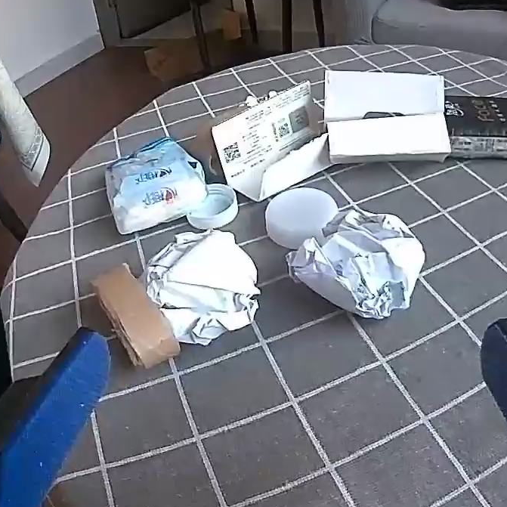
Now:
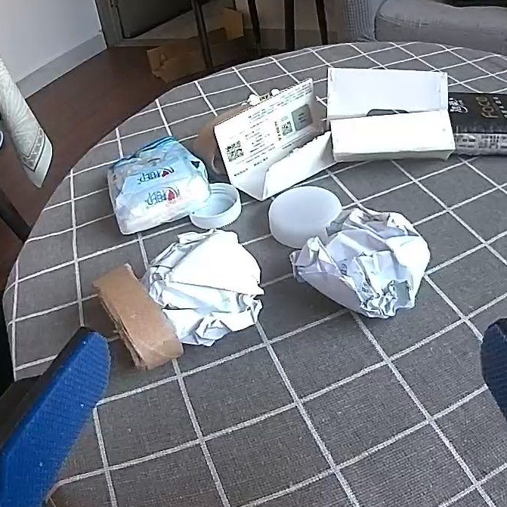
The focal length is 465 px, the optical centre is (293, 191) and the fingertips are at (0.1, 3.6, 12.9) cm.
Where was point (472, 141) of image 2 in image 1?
[468, 144]
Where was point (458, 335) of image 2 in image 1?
[452, 335]
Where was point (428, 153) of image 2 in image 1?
[424, 155]
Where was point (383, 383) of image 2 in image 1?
[378, 383]
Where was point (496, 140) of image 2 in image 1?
[491, 144]
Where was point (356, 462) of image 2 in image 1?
[351, 460]
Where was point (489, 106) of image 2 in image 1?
[485, 109]
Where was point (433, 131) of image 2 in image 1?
[429, 133]
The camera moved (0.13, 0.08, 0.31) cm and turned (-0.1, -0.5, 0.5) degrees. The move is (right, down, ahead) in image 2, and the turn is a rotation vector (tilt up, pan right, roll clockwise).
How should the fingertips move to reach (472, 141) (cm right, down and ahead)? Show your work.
Same point in image 1: (468, 144)
Lens distortion: too large to triangulate
Depth by eye ≈ 27.6 cm
Right of the camera ≈ 11.3 cm
Down from the camera ≈ -3.2 cm
From the fingertips = (right, down, depth) − fingertips = (11.3, -3.2, 27.6) − (0.1, 3.6, 12.9) = (11.2, -6.8, 14.7) cm
Between the fingers? no
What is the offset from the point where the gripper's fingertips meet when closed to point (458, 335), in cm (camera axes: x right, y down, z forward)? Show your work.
Same point in image 1: (452, 335)
Lens distortion: too large to triangulate
Depth by eye ≈ 18.4 cm
Right of the camera ≈ 7.1 cm
Down from the camera ≈ 6.1 cm
From the fingertips = (right, down, depth) − fingertips = (7.1, 6.1, 18.4) − (0.1, 3.6, 12.9) = (7.0, 2.5, 5.5) cm
Between the fingers? no
